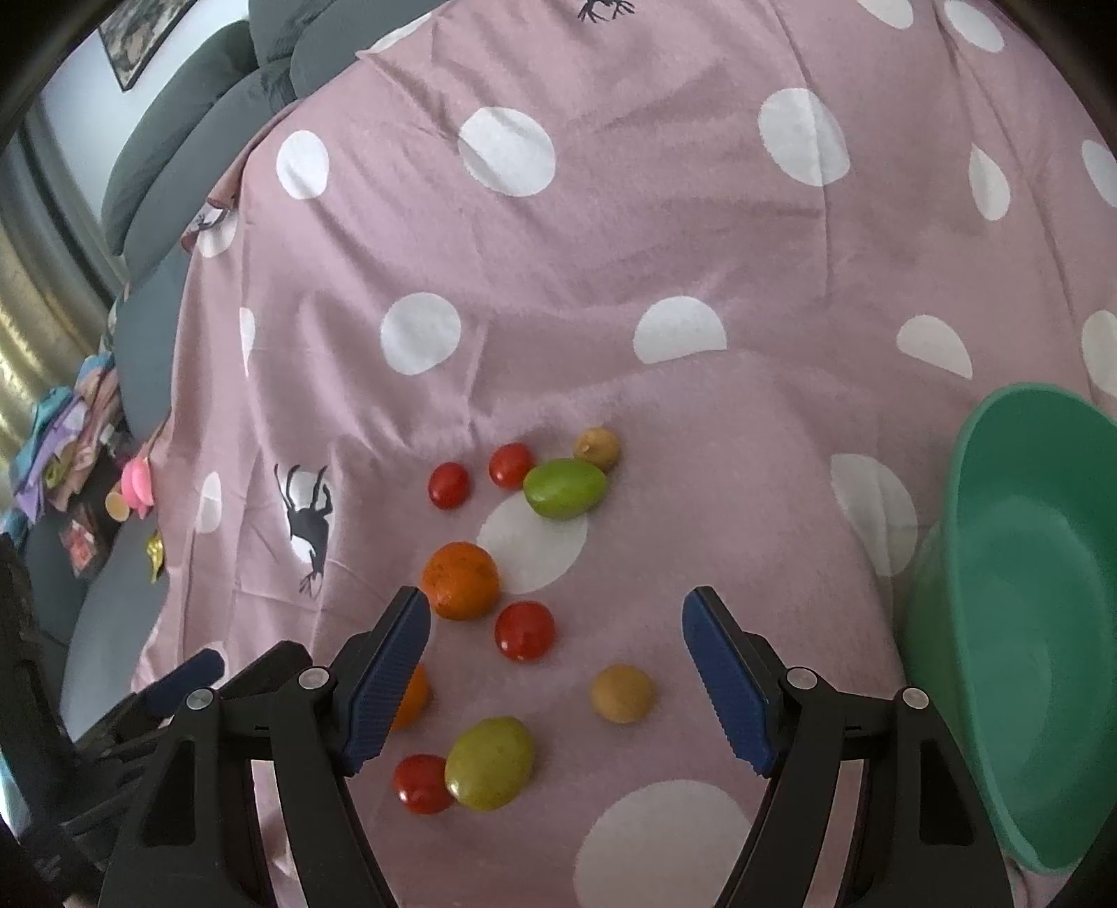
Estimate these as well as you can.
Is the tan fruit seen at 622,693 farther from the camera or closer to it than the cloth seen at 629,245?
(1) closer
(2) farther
1
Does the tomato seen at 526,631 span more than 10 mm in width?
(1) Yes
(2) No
1
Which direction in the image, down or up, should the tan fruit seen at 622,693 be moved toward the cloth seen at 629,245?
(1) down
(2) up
2
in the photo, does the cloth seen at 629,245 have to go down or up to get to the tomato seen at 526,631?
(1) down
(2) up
1
